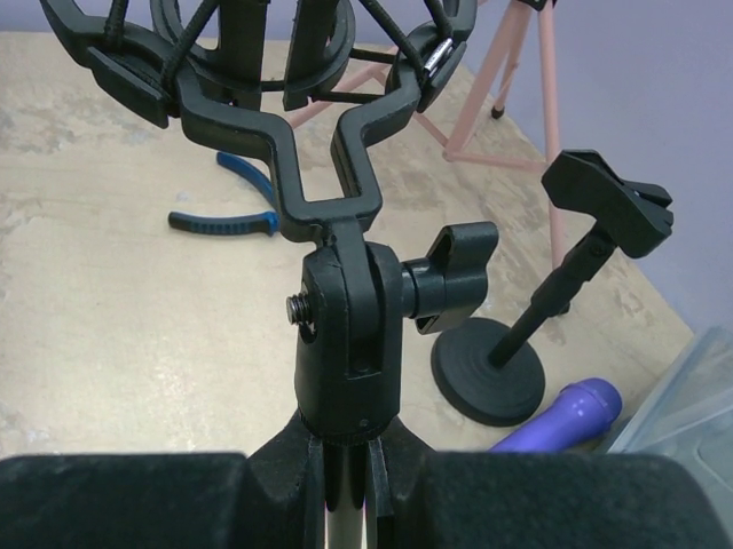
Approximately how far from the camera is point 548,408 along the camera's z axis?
431mm

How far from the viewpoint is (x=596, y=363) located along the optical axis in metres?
0.516

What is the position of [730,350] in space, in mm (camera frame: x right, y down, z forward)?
(257, 54, 354)

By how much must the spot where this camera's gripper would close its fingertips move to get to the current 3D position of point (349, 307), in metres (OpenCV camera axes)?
(0.003, -0.032, -0.062)

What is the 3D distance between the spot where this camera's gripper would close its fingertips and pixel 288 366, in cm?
29.1

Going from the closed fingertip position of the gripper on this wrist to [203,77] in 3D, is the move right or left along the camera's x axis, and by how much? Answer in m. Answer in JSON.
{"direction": "left", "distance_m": 0.033}

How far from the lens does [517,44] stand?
1.854ft

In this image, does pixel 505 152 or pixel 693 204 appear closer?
pixel 693 204

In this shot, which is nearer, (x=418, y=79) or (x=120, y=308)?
(x=418, y=79)

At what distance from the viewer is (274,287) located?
476 mm

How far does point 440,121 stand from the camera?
741 millimetres

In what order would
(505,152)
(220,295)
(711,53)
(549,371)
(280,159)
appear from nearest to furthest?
(280,159), (220,295), (549,371), (711,53), (505,152)

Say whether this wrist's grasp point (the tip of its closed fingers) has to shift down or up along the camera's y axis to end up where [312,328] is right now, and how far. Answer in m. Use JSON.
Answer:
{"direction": "up", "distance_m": 0.028}

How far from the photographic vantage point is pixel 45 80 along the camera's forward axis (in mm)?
588

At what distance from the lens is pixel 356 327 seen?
0.281ft

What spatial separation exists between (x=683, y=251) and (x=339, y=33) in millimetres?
598

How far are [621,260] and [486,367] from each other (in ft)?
0.984

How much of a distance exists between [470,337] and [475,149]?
1.139ft

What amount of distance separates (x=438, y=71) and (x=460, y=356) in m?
0.372

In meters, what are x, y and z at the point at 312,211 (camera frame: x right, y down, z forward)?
(-0.010, -0.011, 0.090)

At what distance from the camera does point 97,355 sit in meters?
0.391

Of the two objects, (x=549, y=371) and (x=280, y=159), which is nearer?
(x=280, y=159)

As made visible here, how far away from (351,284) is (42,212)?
49.5 cm

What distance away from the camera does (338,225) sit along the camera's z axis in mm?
89

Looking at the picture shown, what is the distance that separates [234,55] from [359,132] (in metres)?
0.042

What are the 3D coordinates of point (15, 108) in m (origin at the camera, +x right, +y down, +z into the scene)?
(-0.396, -0.188, 0.546)

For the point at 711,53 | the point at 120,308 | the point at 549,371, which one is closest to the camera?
the point at 120,308
